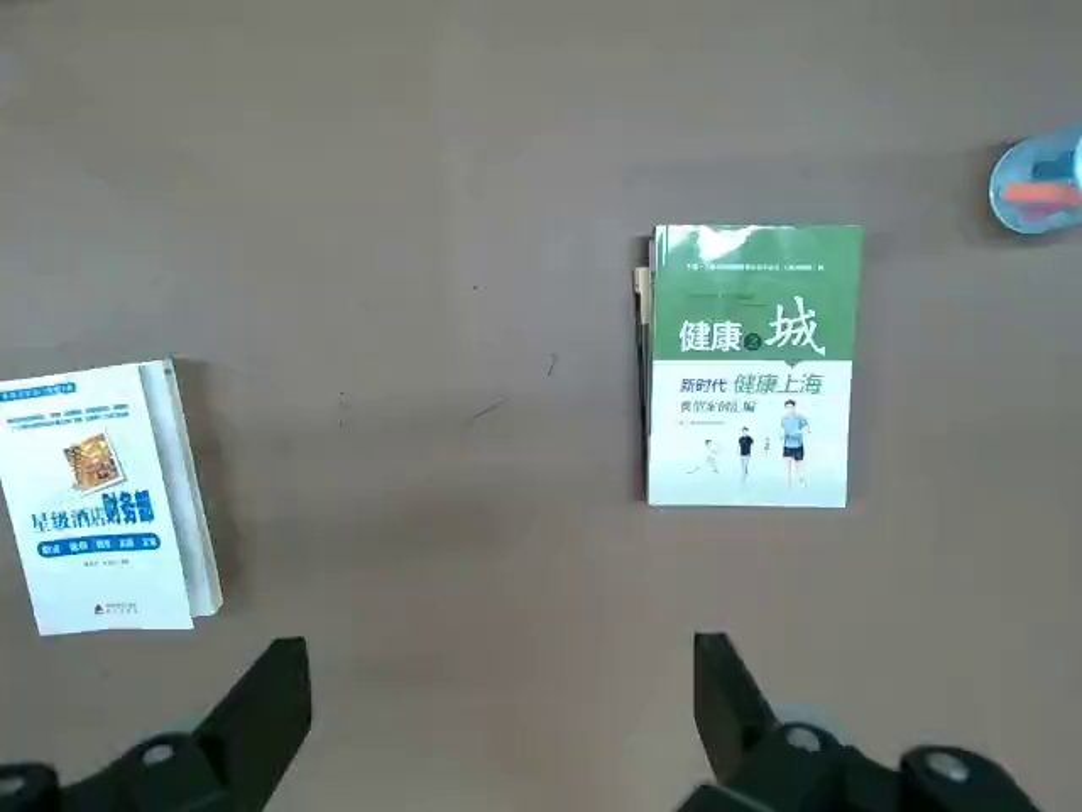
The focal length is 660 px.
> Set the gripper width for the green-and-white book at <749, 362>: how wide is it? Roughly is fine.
0.18 m
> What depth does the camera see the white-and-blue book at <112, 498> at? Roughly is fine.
0.57 m
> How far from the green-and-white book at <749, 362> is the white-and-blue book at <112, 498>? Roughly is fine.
0.57 m
